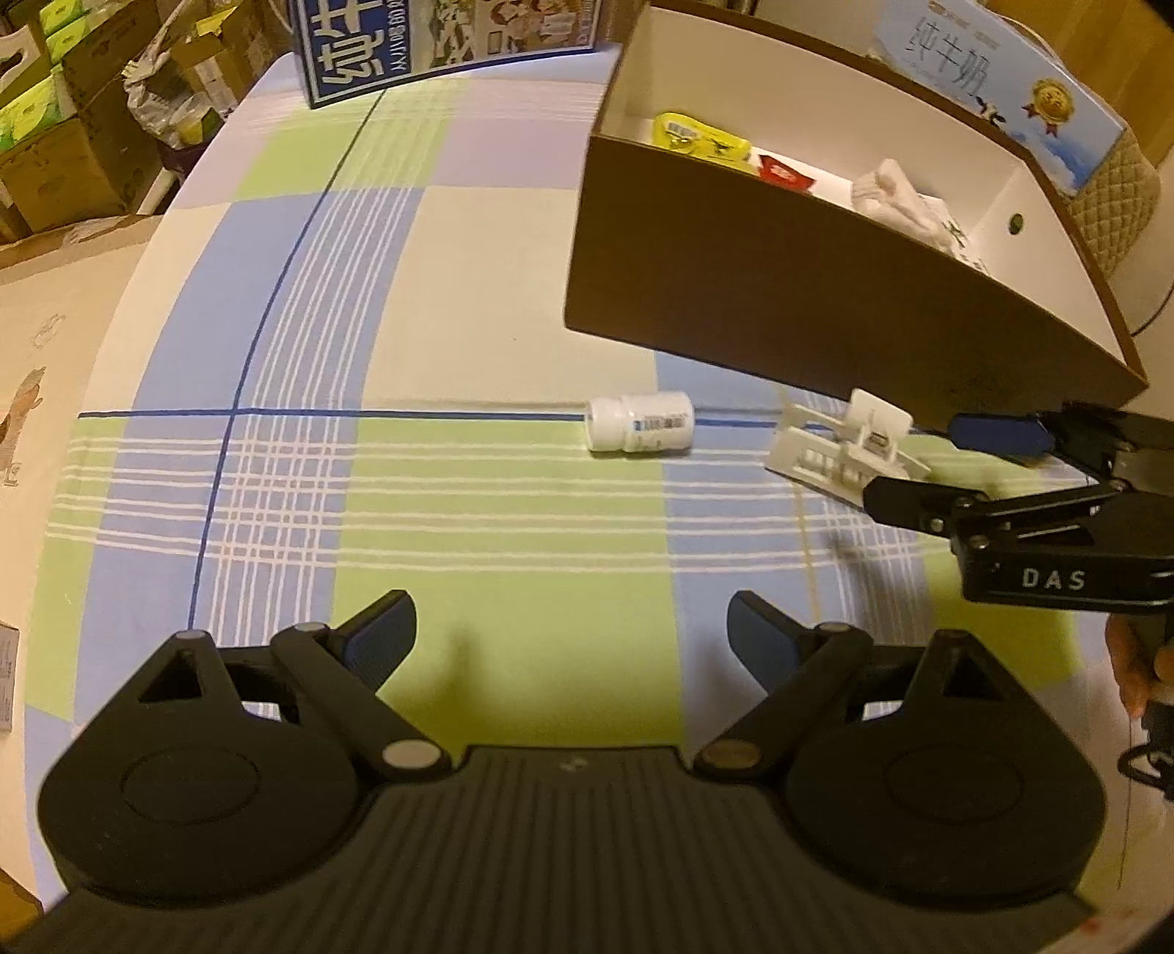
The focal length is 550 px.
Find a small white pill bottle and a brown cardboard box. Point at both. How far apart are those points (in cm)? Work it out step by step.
Small white pill bottle: at (633, 422), depth: about 24.1 cm
Brown cardboard box: at (221, 61), depth: about 58.3 cm
Difference across the image: about 90.9 cm
Depth difference = 58.3 - 24.1 = 34.2 cm
Total distance = sqrt(difference across the image^2 + depth difference^2) = sqrt(90.9^2 + 34.2^2) = 97.1 cm
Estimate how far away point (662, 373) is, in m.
0.278
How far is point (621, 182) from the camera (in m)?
0.191
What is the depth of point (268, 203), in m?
0.304
